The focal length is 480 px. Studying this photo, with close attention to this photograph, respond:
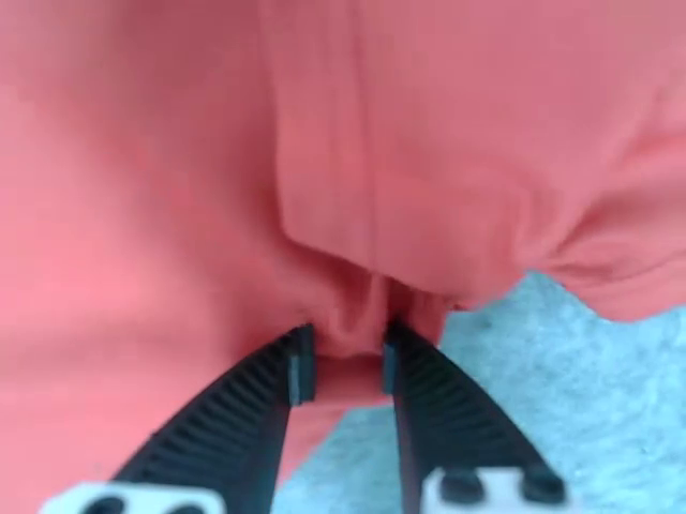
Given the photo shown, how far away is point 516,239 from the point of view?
0.102 meters

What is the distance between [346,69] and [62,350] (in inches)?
3.91

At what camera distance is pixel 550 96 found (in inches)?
3.72

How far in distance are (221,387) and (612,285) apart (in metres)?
0.089

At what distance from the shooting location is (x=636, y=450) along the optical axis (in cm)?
15.5

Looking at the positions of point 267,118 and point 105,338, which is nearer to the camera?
point 267,118

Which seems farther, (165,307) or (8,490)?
(8,490)

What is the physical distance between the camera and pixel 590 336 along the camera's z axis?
13.5cm

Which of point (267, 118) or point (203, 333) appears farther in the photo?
point (203, 333)

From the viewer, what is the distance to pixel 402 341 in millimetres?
117

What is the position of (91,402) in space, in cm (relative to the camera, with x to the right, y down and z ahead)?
(-6.8, 3.9, 13.2)

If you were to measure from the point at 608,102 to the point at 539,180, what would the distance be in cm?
1.9

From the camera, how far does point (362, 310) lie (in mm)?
119

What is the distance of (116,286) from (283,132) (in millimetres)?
57

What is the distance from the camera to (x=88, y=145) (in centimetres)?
10.0

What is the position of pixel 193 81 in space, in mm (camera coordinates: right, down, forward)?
(-29, -35, 96)

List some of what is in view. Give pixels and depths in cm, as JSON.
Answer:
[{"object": "red cloth", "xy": [353, 310], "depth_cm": 11.9}]

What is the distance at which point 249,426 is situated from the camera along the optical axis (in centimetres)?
9.4
